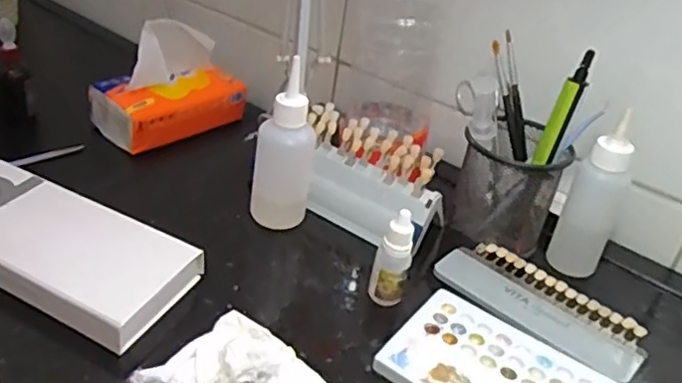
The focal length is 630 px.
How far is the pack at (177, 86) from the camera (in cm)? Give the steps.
Opposite edges: (95, 127), (238, 79)
Actual size ≈ 18.9 cm
Size in the image = √((238 - 95)² + (127 - 79)²) = 151 px
Depth = focal length × actual size / size in the image = 630 × 18.9 / 151 = 78.9 cm
